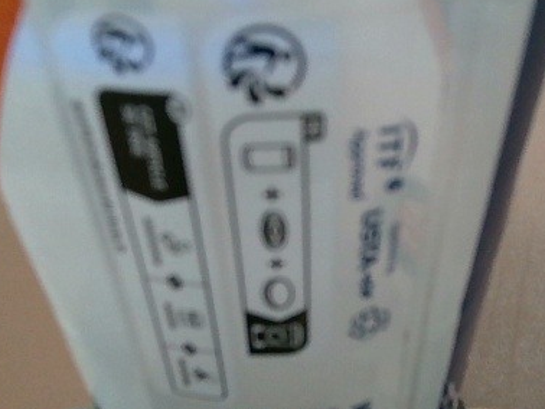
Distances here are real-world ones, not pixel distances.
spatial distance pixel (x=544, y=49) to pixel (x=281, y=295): 3.9 centimetres
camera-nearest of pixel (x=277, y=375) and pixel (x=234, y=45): Pixel (x=234, y=45)
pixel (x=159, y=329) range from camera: 6.7 centimetres
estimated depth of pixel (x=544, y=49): 5.7 centimetres
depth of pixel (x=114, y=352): 7.4 centimetres
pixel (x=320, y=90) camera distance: 4.9 centimetres
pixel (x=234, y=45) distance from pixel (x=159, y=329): 3.5 centimetres
